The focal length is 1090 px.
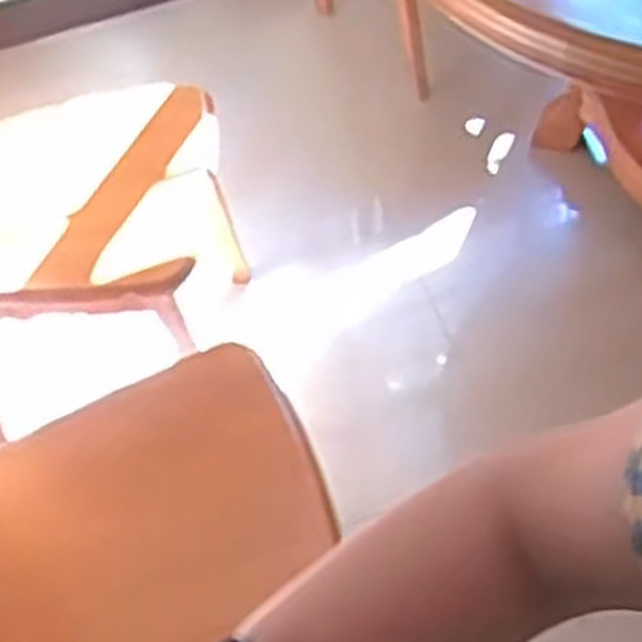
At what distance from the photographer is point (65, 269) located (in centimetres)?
150.0

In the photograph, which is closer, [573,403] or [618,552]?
[618,552]

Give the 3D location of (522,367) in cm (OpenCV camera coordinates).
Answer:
(32.9, 7.6, 175.4)

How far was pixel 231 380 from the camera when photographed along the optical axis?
1266mm

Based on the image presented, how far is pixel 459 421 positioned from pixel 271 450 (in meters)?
0.62

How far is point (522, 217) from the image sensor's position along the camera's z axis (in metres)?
1.96

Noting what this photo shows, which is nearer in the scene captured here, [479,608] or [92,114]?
[479,608]

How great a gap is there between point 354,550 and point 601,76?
825mm

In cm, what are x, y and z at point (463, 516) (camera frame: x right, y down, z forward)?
(5.6, 7.8, 42.7)

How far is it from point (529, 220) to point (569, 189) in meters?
0.09

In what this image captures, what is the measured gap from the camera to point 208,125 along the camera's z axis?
1.62 meters

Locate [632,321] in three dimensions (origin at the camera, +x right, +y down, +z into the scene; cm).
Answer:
(49.2, 0.1, 169.3)

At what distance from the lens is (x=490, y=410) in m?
1.78

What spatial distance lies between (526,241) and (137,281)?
2.671ft

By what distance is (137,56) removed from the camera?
227.4 cm

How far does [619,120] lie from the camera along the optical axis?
153.0 cm

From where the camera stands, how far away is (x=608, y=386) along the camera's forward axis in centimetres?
175.0

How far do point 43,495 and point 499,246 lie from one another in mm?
1018

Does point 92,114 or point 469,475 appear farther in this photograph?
point 92,114

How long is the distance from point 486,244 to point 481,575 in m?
1.57

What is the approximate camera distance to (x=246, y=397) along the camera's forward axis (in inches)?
49.56
